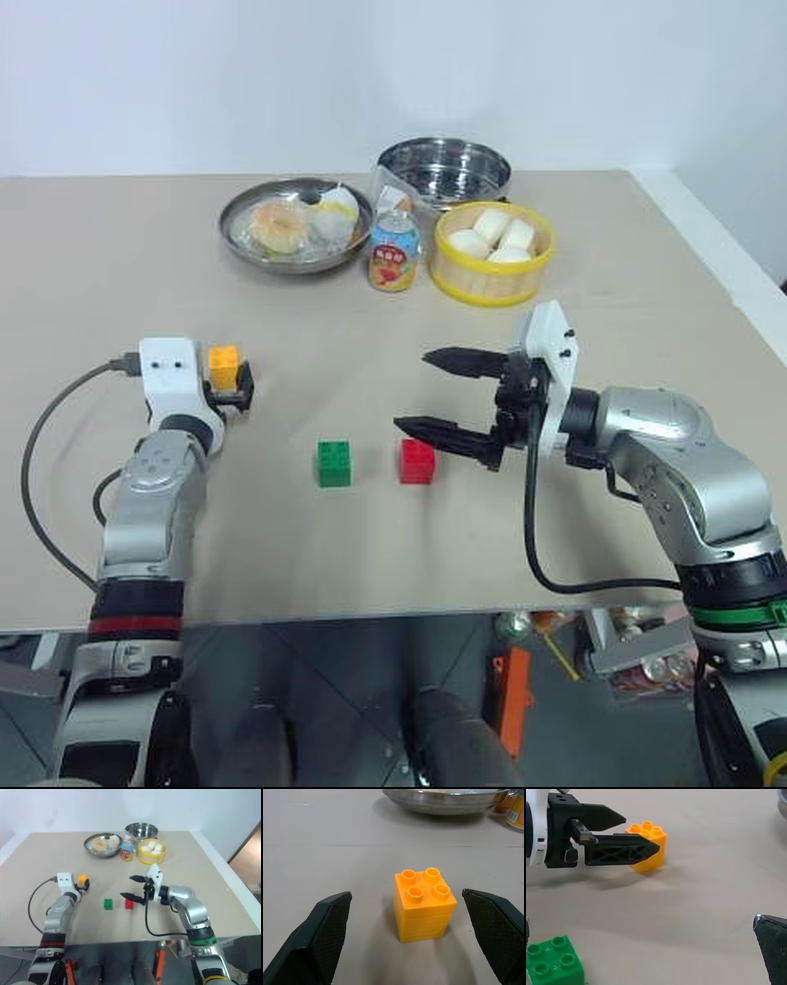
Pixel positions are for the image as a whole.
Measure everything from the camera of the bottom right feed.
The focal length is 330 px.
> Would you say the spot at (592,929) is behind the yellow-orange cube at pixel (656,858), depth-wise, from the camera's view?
no
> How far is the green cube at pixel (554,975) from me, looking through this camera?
Roughly 17.6 cm.
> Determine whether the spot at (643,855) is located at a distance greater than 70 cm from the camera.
no
